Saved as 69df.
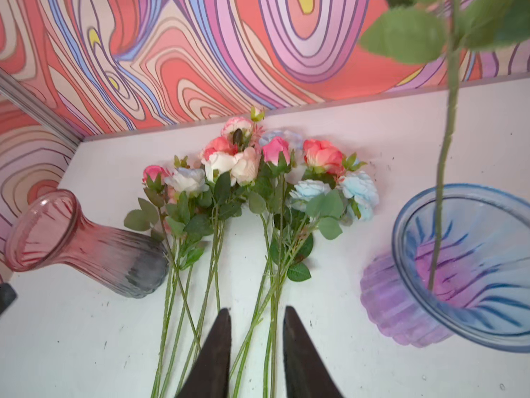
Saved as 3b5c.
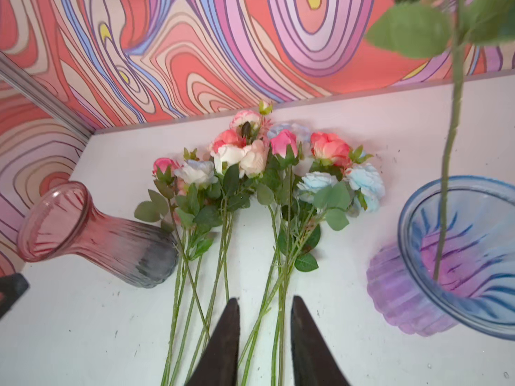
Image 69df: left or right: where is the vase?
Left
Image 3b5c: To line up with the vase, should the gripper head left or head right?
Left
